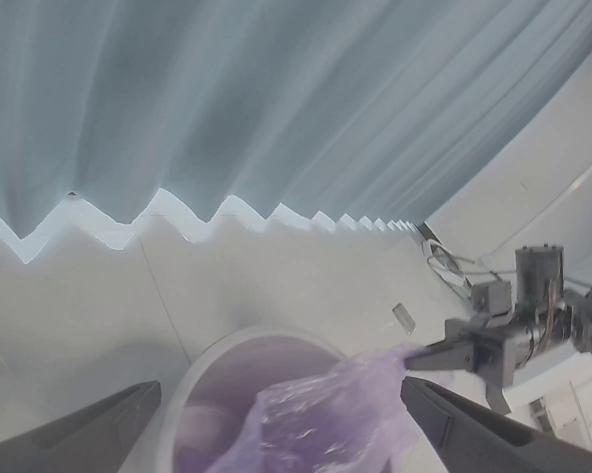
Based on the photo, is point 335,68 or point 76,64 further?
point 335,68

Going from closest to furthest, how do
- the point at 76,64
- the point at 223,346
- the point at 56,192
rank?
the point at 223,346, the point at 76,64, the point at 56,192

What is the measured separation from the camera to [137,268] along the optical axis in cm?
42.3

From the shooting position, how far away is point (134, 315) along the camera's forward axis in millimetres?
363

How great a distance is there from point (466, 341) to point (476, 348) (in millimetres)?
13

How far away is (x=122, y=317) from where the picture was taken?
347mm

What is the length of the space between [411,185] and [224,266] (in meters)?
1.05

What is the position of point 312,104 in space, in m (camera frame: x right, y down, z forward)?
(0.039, -0.299, 0.558)

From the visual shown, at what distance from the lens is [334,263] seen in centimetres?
88.5

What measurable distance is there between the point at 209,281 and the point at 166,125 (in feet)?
1.03

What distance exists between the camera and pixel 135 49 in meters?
0.25

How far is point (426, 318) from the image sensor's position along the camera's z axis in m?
1.10

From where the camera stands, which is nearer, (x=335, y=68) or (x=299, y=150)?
(x=335, y=68)

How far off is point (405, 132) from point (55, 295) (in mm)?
968

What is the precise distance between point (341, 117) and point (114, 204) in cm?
51.3

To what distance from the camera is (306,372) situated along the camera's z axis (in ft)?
0.87

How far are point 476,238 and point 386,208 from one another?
117.0 cm

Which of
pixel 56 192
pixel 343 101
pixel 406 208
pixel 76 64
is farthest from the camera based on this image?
pixel 406 208

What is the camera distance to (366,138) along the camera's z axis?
0.72 meters

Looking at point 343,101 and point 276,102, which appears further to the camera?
point 343,101

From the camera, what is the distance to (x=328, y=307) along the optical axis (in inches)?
27.72

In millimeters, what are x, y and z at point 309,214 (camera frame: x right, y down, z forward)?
(49, -80, 930)

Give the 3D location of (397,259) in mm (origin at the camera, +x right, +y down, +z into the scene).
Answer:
(542, 116, 1336)
